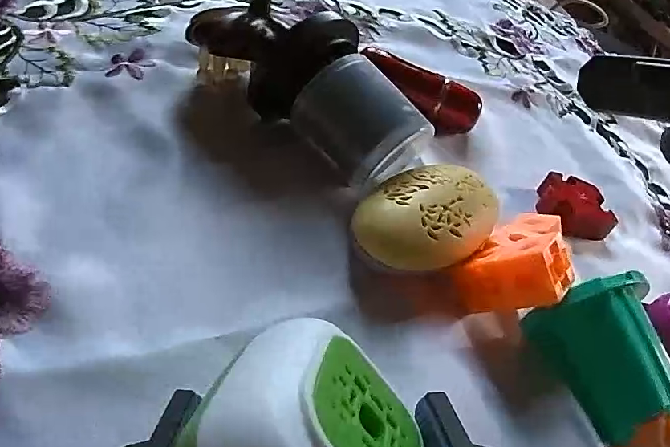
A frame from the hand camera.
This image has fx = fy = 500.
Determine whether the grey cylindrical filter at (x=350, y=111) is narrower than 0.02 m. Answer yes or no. No.
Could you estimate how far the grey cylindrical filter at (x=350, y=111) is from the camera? ~17.8 cm.
